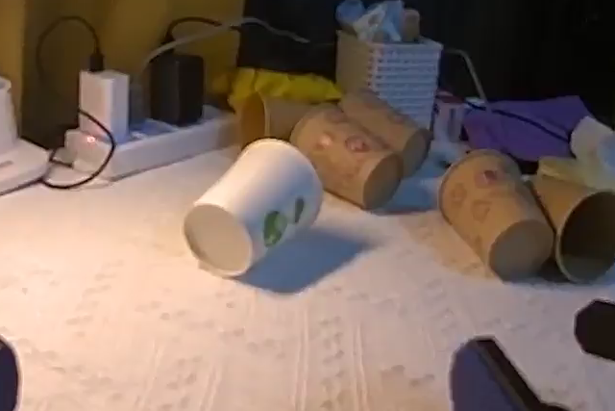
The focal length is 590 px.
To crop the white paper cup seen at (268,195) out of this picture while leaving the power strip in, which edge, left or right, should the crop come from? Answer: right
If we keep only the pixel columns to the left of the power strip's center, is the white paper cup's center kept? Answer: no
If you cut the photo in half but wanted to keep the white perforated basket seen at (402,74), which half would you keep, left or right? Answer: right
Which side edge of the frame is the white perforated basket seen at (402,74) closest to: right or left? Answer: right
